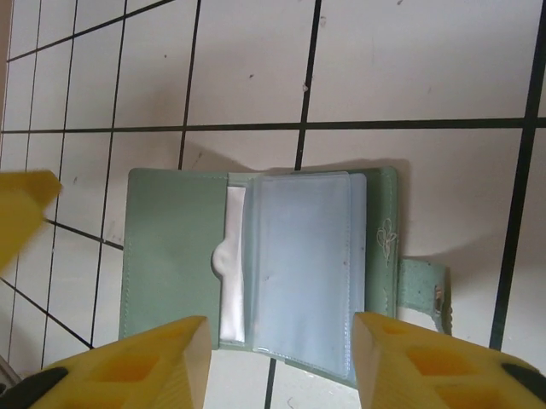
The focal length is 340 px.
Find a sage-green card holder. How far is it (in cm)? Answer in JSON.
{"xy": [288, 308], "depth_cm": 18.1}
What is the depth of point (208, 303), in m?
0.204
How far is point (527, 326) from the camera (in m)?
0.123
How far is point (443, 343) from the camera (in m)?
0.070
